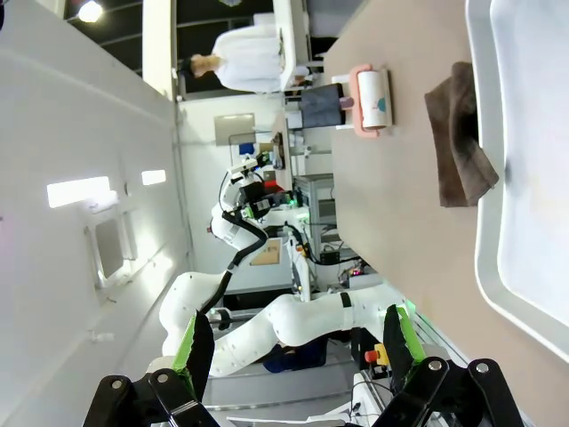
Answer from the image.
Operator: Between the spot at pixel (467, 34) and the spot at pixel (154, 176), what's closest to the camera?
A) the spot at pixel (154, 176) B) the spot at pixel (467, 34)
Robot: B)
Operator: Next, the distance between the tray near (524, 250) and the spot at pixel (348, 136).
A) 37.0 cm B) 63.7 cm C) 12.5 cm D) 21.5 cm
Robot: B)
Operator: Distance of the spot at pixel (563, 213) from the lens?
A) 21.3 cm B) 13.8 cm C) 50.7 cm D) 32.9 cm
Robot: A)
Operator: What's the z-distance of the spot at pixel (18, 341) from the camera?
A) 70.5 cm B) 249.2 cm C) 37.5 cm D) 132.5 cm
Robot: D)
